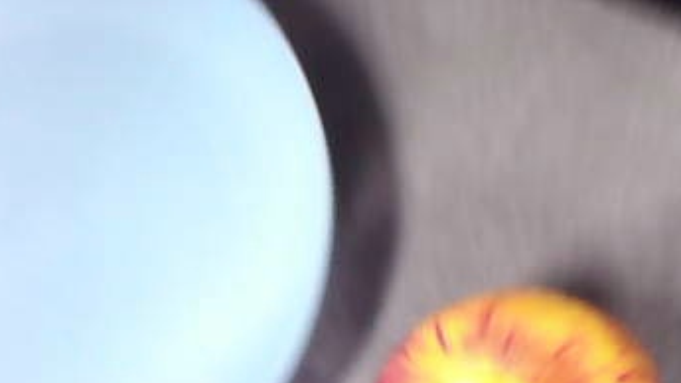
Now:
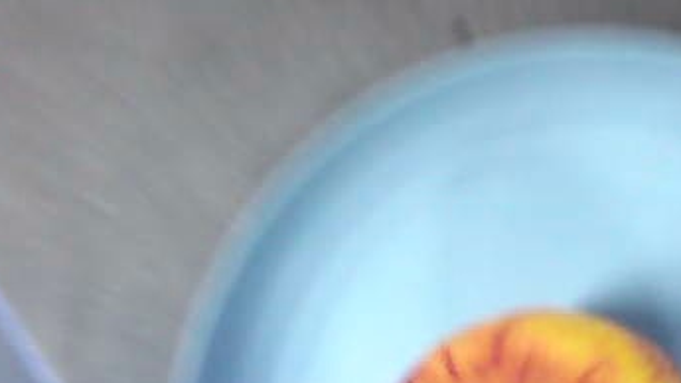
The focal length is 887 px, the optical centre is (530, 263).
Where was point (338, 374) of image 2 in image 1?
out of view
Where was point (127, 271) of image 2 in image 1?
out of view
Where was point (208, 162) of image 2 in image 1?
out of view
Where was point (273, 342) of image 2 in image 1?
out of view
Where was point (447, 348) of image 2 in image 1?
moved
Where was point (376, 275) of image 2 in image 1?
out of view
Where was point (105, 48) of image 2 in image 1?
out of view
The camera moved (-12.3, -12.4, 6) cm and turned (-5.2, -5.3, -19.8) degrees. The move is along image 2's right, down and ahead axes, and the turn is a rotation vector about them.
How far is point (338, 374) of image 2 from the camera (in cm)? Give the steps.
In image 1: out of view, so can't triangulate
Estimated depth ~ 23.4 cm
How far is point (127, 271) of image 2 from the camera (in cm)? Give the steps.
In image 1: out of view, so can't triangulate
Estimated depth ~ 25.2 cm
